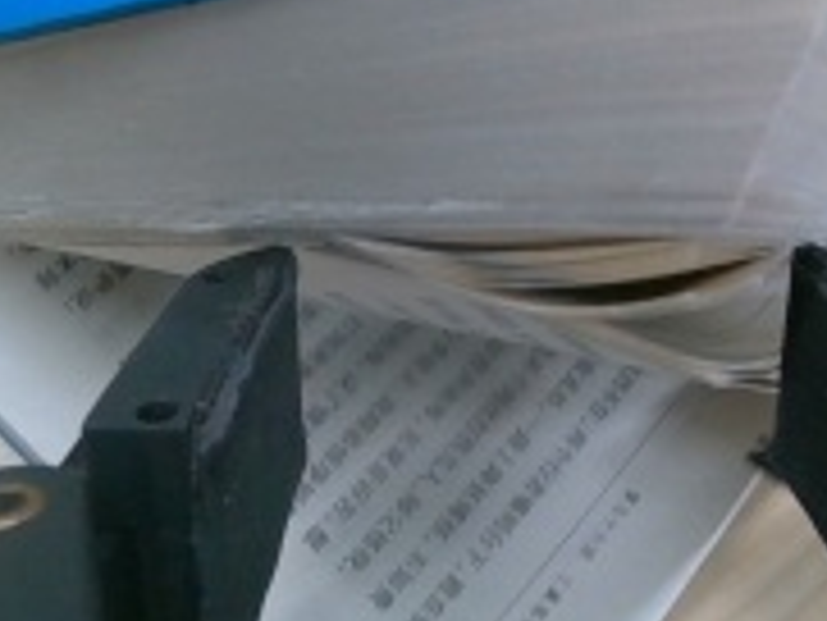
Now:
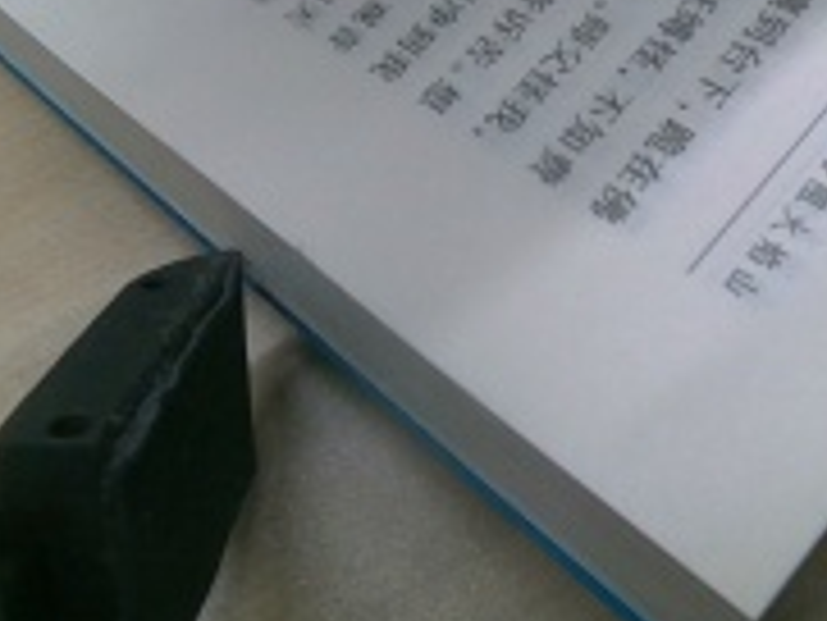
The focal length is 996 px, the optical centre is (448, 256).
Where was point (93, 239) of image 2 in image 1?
hidden
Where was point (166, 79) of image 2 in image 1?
hidden
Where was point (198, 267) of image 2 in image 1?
on the gripper
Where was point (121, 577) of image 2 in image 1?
on the gripper
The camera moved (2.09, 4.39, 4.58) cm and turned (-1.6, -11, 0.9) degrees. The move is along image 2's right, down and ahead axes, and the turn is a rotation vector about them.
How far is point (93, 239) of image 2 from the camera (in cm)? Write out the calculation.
In image 1: hidden, so can't triangulate
Depth ≈ 12.3 cm
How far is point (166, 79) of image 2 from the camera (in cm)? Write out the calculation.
In image 1: hidden, so can't triangulate
Depth ≈ 9.9 cm
